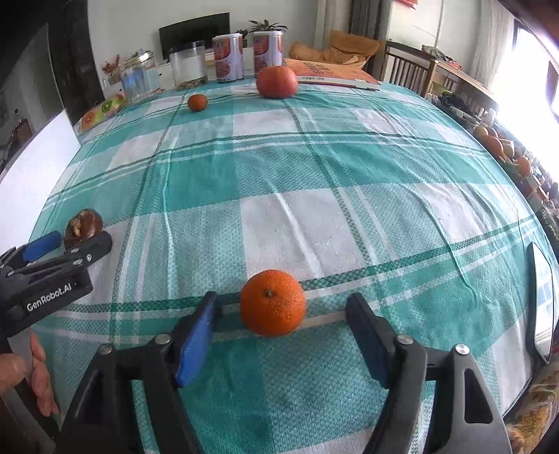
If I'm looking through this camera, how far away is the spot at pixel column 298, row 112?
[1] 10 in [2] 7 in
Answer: [1]
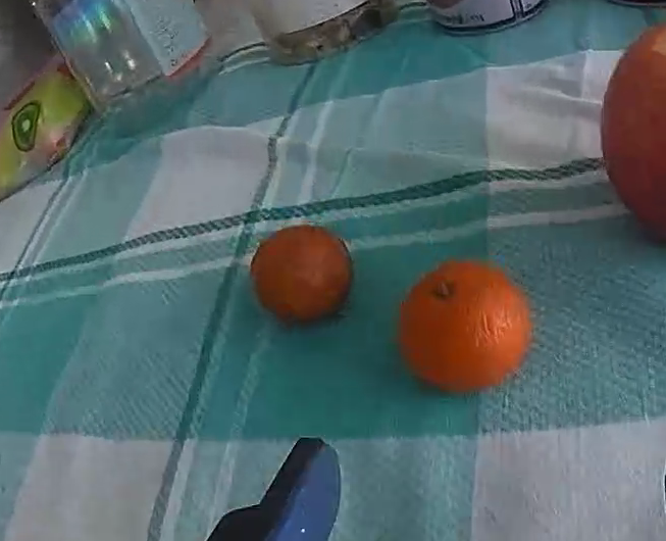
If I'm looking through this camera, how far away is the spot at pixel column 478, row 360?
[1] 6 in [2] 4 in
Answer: [1]
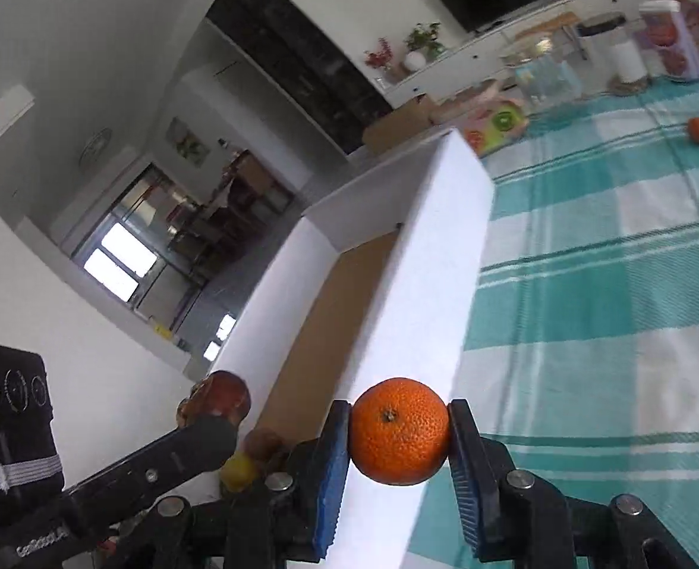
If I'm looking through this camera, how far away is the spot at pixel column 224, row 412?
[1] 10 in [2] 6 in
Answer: [2]
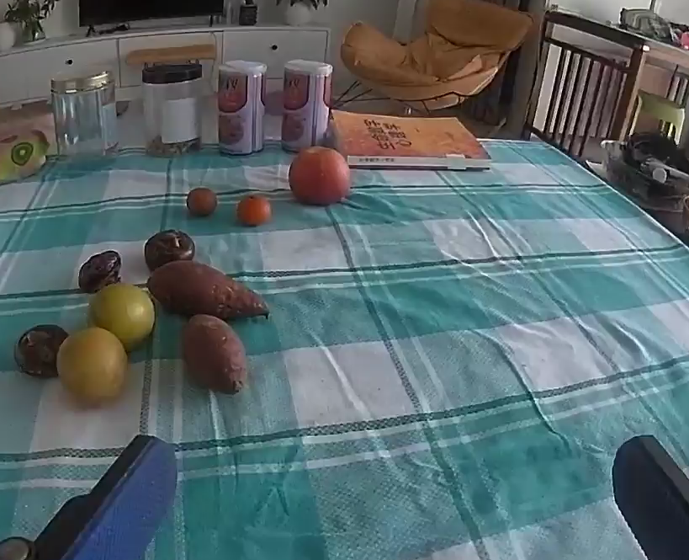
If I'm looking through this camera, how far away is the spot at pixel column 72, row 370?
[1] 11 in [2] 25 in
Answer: [1]
